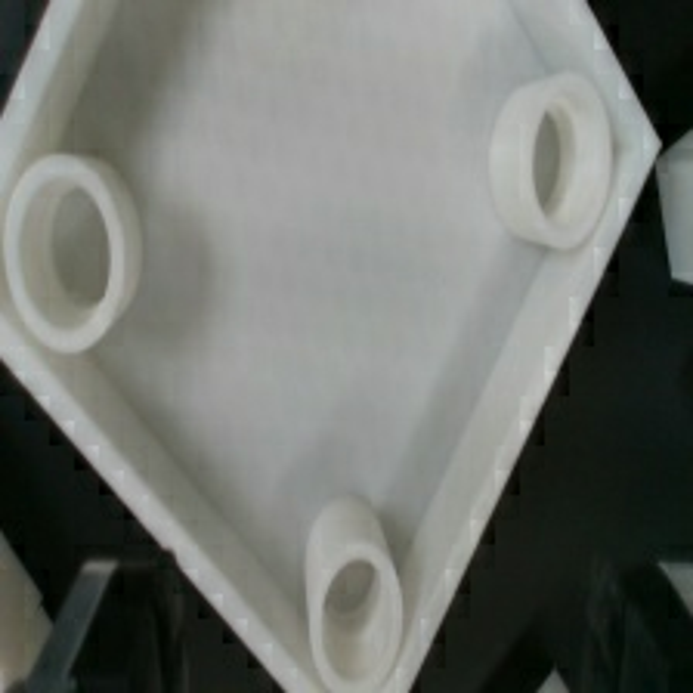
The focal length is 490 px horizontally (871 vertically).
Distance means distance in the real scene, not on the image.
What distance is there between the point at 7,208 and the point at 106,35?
0.146 feet

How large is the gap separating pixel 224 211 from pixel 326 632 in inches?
3.75

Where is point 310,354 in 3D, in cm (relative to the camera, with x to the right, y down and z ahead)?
(-1.5, 0.3, 18.6)

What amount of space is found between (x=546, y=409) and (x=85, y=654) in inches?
7.24

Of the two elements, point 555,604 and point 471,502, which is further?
point 555,604

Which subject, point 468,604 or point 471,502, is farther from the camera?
point 468,604

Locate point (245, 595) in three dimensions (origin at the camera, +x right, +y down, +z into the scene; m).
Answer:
(-0.039, 0.052, 0.179)

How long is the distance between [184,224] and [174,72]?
1.14 inches

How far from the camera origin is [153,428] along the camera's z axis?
0.179 meters

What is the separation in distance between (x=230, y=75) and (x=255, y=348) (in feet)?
0.181

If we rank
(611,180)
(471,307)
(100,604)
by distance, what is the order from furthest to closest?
(471,307) → (611,180) → (100,604)

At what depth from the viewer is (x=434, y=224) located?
18.9cm

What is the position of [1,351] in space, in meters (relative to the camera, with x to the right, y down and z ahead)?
(-0.105, 0.002, 0.147)

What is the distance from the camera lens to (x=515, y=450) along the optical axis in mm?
175

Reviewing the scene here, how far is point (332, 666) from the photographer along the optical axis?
0.579 ft

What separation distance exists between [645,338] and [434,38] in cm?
11.9

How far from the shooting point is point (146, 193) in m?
0.171

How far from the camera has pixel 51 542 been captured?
0.178 meters

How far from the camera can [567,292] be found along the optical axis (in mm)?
176

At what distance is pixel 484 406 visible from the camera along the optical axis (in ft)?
0.638

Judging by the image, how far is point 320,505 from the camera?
19.3cm

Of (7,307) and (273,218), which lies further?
(273,218)

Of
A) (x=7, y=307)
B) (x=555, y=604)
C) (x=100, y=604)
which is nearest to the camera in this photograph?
(x=100, y=604)
